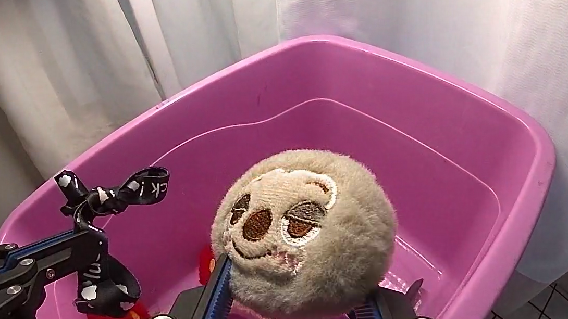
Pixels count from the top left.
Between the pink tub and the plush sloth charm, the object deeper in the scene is the pink tub.
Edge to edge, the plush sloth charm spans 56 mm.
